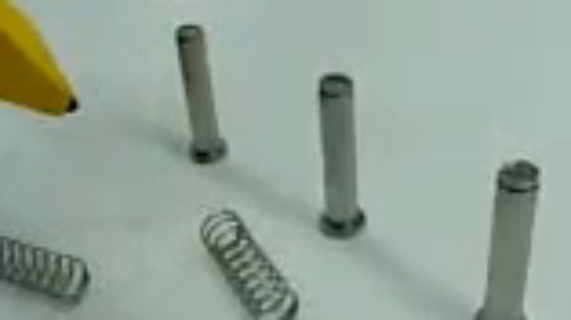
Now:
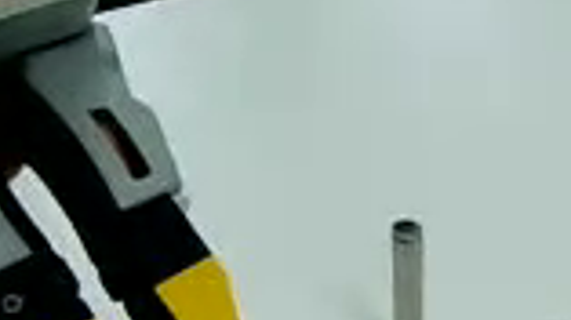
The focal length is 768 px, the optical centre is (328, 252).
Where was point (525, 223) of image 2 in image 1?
[306, 51]
